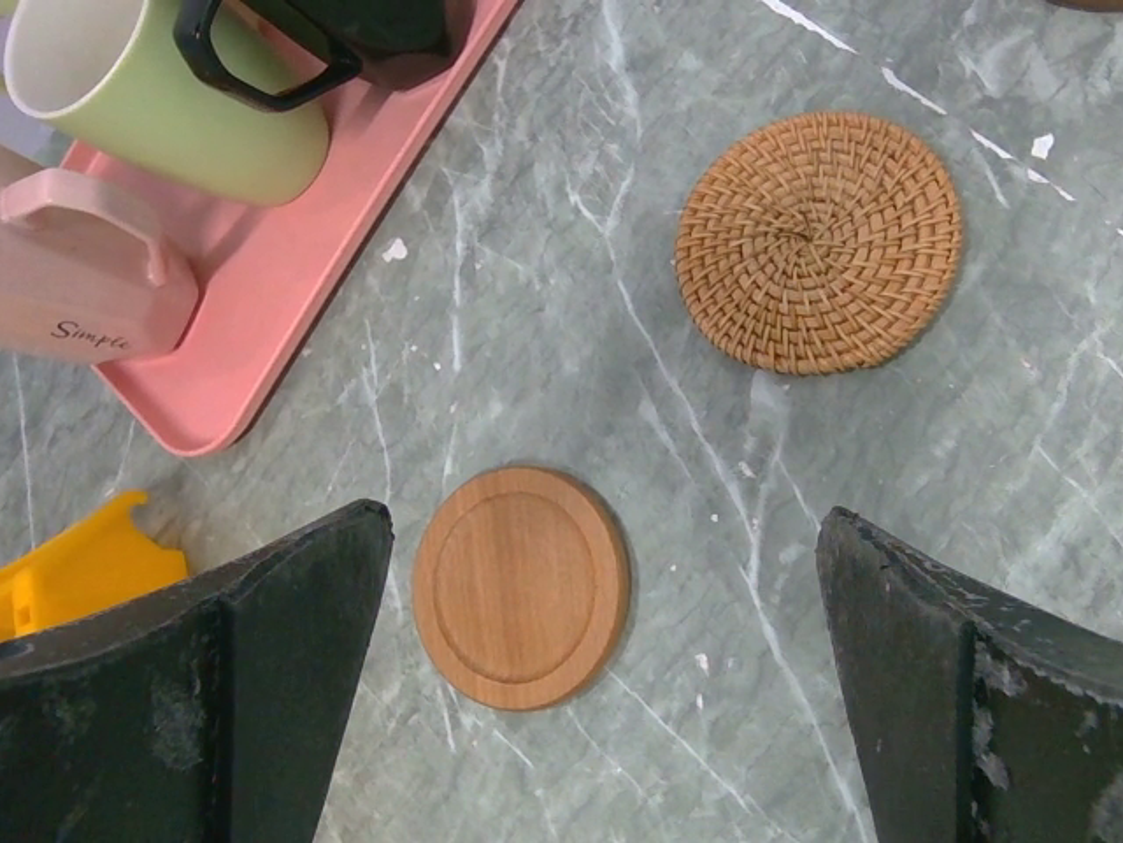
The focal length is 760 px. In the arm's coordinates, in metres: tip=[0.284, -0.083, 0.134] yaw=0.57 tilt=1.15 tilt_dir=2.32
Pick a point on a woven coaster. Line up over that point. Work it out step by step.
Woven coaster: at (820, 227)
Where the gripper would land: (747, 552)
Offset right in the image ≈ 0.032 m
Offset up in the image ≈ 0.111 m
Image right, in the arm's axes = (cos(yaw), sin(yaw)) = (cos(0.57), sin(0.57)) = (0.842, 0.540)
Image up, in the arm's axes = (-sin(yaw), cos(yaw)) = (-0.540, 0.842)
Move = offset right · image right + offset up · image up = 0.032 · (0.842, 0.540) + 0.111 · (-0.540, 0.842) = (-0.033, 0.111) m
New position = tip + move = (0.284, -0.083) + (-0.033, 0.111) = (0.251, 0.028) m
Distance to move = √((-0.033)² + 0.111²) = 0.116 m
Lined up already (within 0.02 m)? 0.116 ≥ 0.02, so no
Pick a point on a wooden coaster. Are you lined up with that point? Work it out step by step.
Wooden coaster: at (520, 561)
Where the gripper would land: (747, 552)
Offset right in the image ≈ -0.083 m
Offset up in the image ≈ -0.002 m
Image right, in the arm's axes = (cos(yaw), sin(yaw)) = (cos(0.57), sin(0.57)) = (0.842, 0.540)
Image up, in the arm's axes = (-sin(yaw), cos(yaw)) = (-0.540, 0.842)
Move = offset right · image right + offset up · image up = -0.083 · (0.842, 0.540) + (-0.002) · (-0.540, 0.842) = (-0.069, -0.047) m
New position = tip + move = (0.284, -0.083) + (-0.069, -0.047) = (0.215, -0.130) m
Distance to move = √((-0.069)² + (-0.047)²) = 0.083 m
Lined up (within 0.02 m)? 0.083 ≥ 0.02, so no
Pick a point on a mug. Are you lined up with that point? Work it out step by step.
Mug: at (39, 271)
Where the gripper would land: (747, 552)
Offset right in the image ≈ -0.261 m
Offset up in the image ≈ 0.109 m
Image right, in the arm's axes = (cos(yaw), sin(yaw)) = (cos(0.57), sin(0.57)) = (0.842, 0.540)
Image up, in the arm's axes = (-sin(yaw), cos(yaw)) = (-0.540, 0.842)
Move = offset right · image right + offset up · image up = -0.261 · (0.842, 0.540) + 0.109 · (-0.540, 0.842) = (-0.279, -0.049) m
New position = tip + move = (0.284, -0.083) + (-0.279, -0.049) = (0.005, -0.132) m
Distance to move = √((-0.279)² + (-0.049)²) = 0.283 m
Lined up (within 0.02 m)? 0.283 ≥ 0.02, so no
